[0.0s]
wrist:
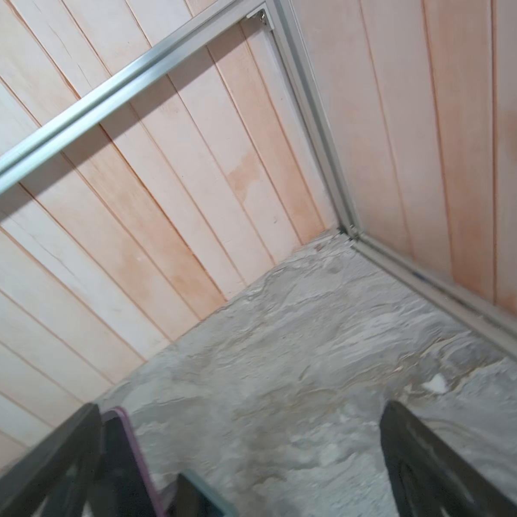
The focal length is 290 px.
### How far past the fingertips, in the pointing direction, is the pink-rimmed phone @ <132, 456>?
4.1 inches

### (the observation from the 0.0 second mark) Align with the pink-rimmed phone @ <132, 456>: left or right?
left

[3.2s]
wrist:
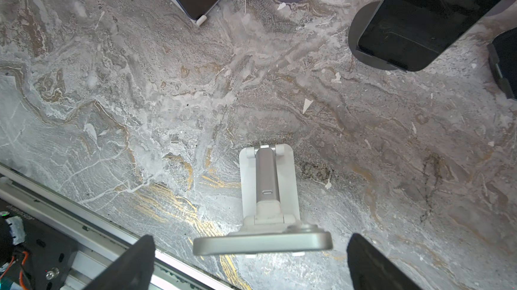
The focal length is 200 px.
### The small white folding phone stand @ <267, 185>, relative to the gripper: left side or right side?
right

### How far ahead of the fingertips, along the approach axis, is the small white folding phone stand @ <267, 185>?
3.3 inches

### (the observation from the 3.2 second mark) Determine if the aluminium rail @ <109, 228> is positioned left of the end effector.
yes

